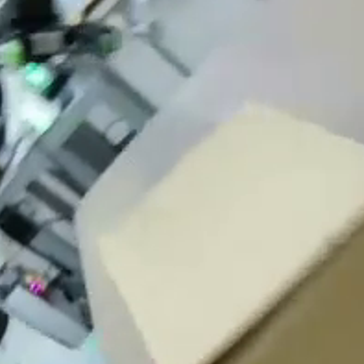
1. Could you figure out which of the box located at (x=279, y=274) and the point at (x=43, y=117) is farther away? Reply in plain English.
The point at (x=43, y=117), it's more distant.
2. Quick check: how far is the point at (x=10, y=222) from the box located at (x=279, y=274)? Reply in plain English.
My estimate is 206.6 cm.
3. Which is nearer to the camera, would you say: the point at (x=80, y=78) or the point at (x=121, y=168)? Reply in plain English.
The point at (x=121, y=168) sits closer.
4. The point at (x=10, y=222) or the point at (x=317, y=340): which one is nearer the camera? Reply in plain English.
The nearer one is the point at (x=317, y=340).
